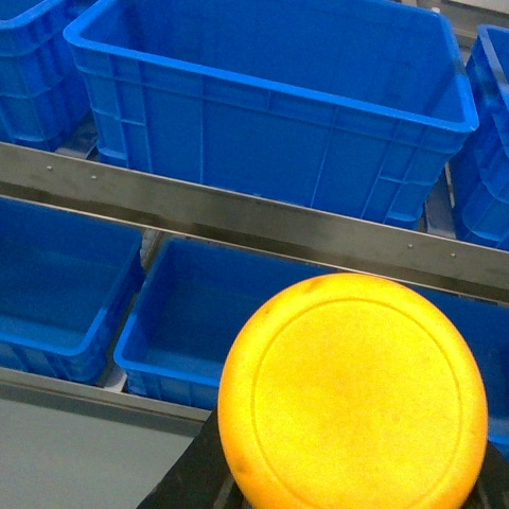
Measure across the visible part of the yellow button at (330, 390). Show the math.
True size ~ 4.2 cm
Endpoints: (218, 390), (485, 390)
Apparent size = 485 - 218 = 267 px
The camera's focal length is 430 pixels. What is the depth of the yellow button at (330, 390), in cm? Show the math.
Distance = focal length * true size / apparent size = 430 * 4.2 / 267 = 6.8 cm
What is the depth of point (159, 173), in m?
0.50
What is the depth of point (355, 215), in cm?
51.4
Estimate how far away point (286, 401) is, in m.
0.07
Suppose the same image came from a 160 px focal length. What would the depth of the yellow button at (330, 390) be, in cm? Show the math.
Distance = focal length * true size / apparent size = 160 * 4.2 / 267 = 2.5 cm
